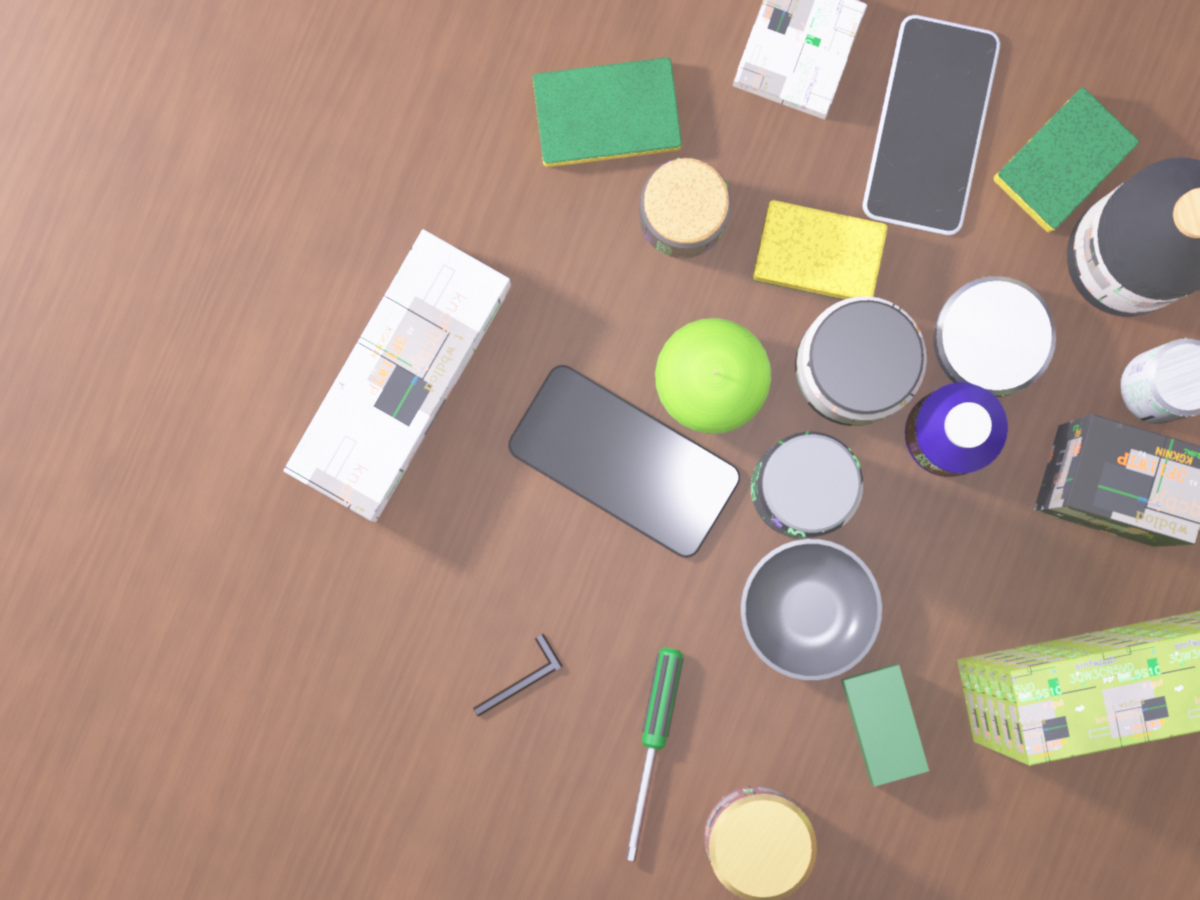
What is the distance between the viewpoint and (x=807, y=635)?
256.9 centimetres

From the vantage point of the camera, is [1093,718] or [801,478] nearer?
[1093,718]

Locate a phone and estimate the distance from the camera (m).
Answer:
(624,461), 2.568 m

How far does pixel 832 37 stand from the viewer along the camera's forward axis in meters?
2.559

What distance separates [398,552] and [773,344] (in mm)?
308

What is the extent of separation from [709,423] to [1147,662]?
410 mm

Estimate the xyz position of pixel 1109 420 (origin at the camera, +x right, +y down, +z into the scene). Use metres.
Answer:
(0.341, -0.020, 2.401)

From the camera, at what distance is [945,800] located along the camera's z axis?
256.9 centimetres

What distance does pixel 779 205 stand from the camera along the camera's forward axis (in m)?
2.543

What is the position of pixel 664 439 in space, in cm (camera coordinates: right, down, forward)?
(4.6, -0.8, 256.9)

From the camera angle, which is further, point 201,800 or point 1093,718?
point 201,800

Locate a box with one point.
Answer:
(398, 376)

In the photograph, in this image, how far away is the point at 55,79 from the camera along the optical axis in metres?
2.585

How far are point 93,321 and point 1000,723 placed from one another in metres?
0.718

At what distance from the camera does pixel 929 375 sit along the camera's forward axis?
8.463 ft

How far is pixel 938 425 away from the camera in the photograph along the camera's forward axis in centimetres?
246.2

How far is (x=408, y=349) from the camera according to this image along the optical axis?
251.1 centimetres

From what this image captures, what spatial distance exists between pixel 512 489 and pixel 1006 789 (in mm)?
414
